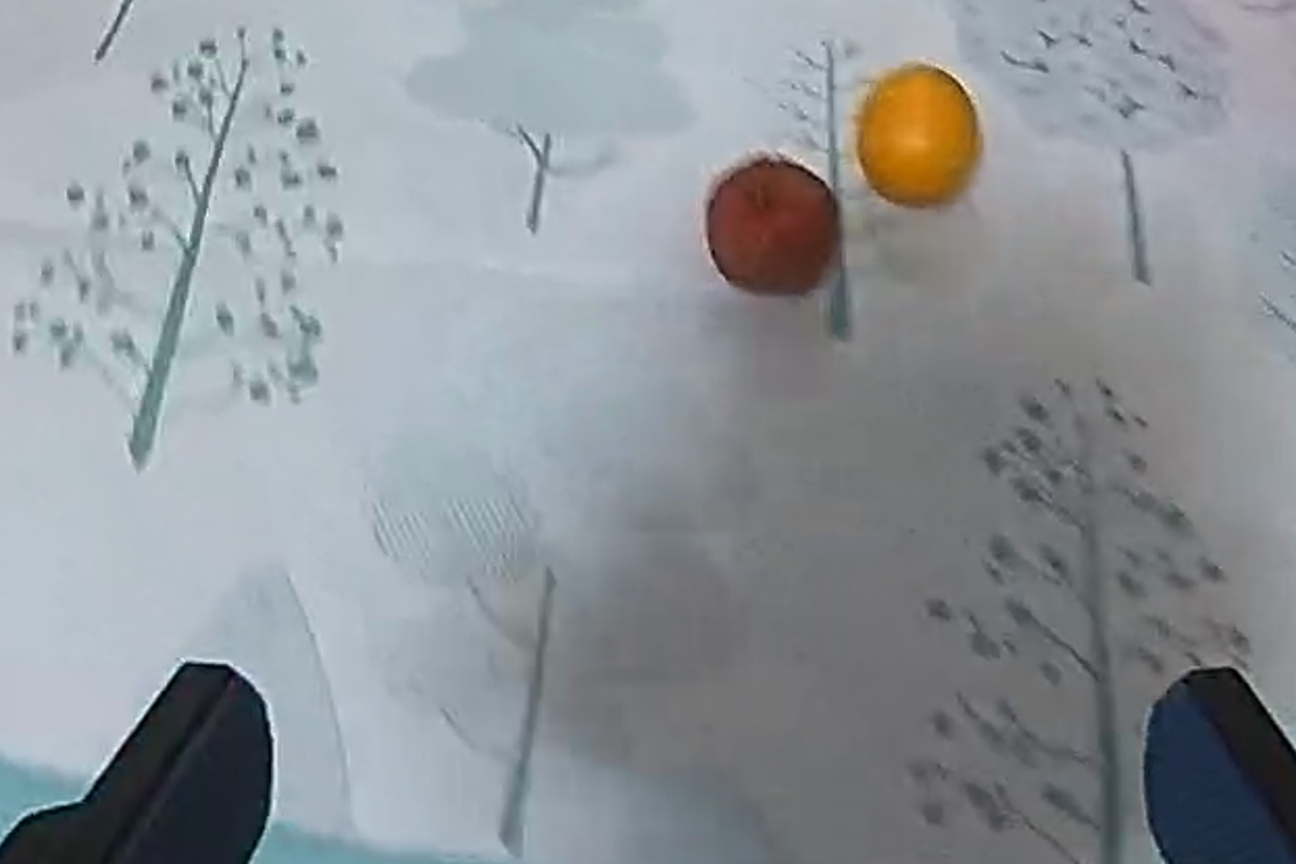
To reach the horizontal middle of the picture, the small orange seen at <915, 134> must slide left.
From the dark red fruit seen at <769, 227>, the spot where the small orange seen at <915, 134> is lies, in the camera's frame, 1.5 inches right, 1.0 inches up and 0.7 inches forward.
